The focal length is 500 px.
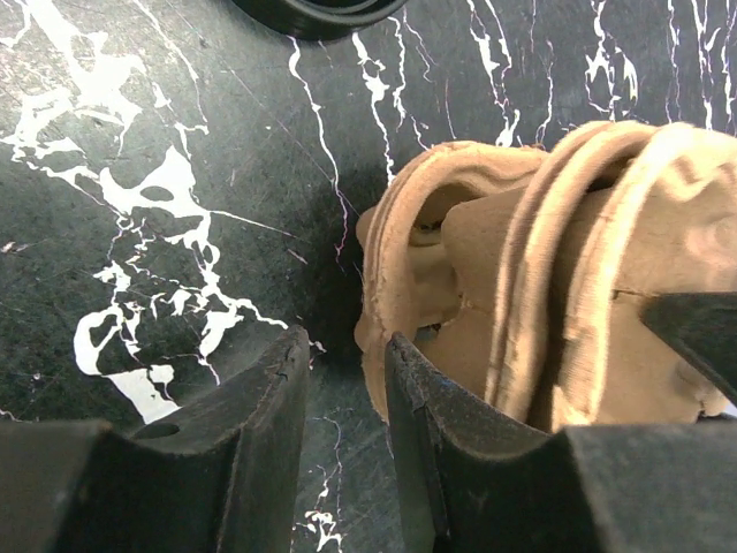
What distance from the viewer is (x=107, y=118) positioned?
14.2 cm

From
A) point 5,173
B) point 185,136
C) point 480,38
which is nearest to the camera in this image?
point 5,173

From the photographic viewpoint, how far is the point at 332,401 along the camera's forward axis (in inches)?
8.26

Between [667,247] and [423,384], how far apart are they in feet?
0.355

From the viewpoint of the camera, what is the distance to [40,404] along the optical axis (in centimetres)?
14.4

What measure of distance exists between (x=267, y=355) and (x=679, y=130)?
4.15 inches

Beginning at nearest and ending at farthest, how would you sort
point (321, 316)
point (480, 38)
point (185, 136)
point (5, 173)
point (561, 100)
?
point (5, 173)
point (185, 136)
point (321, 316)
point (480, 38)
point (561, 100)

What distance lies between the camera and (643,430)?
0.034 metres

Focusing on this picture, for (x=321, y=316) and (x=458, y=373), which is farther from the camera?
(x=321, y=316)

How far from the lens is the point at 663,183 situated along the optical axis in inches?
4.67

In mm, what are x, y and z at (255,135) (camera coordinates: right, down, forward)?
(-39, -48, 170)

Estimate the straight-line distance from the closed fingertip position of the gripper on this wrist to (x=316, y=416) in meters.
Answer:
0.071

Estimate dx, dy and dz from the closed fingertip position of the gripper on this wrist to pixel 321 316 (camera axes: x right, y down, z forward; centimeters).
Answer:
(-1.2, -0.3, 5.0)

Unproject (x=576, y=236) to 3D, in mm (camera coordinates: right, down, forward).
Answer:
(44, -8, 108)

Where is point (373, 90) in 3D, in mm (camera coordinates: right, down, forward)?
(2, -73, 195)

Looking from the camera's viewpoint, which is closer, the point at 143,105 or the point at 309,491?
the point at 143,105

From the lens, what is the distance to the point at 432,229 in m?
0.163

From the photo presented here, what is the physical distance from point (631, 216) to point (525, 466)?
7.5 cm

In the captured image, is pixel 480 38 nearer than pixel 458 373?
No

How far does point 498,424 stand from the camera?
7.9 cm

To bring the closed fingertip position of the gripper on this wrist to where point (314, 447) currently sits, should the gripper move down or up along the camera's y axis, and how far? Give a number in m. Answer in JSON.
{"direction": "down", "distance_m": 0.053}

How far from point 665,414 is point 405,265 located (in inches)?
4.02

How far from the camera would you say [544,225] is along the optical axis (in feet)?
0.357

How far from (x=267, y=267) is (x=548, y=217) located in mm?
105

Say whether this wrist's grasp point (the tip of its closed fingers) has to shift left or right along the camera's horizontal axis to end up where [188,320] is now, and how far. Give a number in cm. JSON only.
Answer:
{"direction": "left", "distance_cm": 5.4}

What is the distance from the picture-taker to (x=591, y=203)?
10.8 cm

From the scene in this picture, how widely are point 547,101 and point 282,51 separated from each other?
15.1cm
